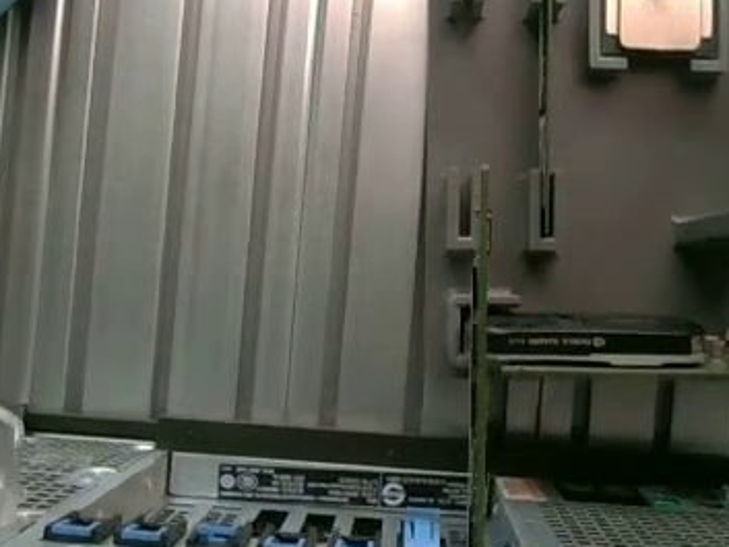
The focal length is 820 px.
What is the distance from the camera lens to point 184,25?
0.393 m

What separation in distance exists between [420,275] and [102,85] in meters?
0.174

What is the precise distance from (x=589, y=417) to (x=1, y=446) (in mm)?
249

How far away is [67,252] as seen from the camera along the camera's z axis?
0.392 m

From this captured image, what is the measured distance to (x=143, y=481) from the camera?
33.6cm

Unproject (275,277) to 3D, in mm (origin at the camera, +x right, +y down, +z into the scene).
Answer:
(-41, 2, 386)

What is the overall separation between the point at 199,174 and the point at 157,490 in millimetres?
144

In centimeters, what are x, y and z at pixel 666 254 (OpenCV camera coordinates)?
(14.1, -0.9, 37.1)

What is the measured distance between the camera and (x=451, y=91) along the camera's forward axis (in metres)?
0.380

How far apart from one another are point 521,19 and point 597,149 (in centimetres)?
7.1

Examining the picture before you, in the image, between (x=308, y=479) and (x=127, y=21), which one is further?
(x=127, y=21)

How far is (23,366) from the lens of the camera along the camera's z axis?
0.391 metres

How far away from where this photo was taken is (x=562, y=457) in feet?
1.220

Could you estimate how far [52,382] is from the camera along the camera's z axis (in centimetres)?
39.0

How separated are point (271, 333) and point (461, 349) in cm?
9.5

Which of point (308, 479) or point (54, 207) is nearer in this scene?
point (308, 479)

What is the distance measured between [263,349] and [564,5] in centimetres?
21.4

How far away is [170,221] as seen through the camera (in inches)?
15.37

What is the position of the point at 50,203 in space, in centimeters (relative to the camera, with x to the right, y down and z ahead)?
(-14.6, -3.3, 39.3)

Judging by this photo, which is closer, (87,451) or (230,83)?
(87,451)

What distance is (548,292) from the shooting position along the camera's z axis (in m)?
0.371
